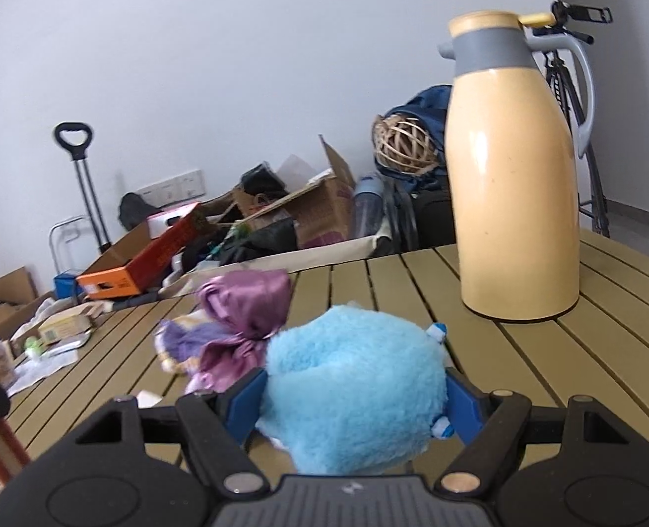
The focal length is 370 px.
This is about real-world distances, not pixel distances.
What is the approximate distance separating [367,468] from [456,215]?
0.318m

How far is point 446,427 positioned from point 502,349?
0.742ft

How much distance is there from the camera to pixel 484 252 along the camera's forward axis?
34.2cm

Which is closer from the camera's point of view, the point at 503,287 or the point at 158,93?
the point at 503,287

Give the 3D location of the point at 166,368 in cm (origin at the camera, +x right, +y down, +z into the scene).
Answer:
(-18.4, 11.8, 38.6)

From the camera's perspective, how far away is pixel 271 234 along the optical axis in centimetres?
72.5

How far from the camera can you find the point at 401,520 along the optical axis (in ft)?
0.144

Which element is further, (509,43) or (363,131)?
(363,131)

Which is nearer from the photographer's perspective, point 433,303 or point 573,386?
point 573,386

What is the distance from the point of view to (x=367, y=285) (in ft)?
1.741

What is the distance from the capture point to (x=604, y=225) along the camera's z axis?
75.4 centimetres

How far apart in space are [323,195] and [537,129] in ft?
1.845

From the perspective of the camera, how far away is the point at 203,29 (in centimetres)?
105.3

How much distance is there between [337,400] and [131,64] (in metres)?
1.447

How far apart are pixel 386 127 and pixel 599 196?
2.121 ft

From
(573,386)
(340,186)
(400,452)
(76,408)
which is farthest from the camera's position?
(340,186)

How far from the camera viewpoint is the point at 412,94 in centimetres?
109.2

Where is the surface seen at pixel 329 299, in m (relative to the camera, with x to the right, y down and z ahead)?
(0.007, 0.051, 0.522)

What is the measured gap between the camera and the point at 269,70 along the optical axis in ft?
3.597

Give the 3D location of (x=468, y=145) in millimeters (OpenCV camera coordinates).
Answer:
(135, -116, 323)

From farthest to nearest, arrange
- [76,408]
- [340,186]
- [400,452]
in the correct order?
1. [340,186]
2. [76,408]
3. [400,452]

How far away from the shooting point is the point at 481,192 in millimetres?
325

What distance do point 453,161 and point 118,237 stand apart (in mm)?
1301
